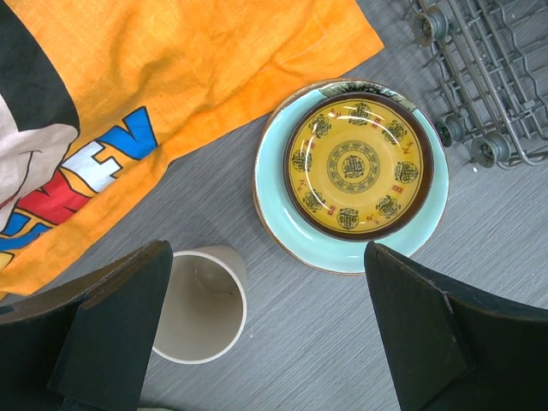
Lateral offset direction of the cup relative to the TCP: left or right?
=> left
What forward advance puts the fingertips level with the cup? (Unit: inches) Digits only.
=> 2.1
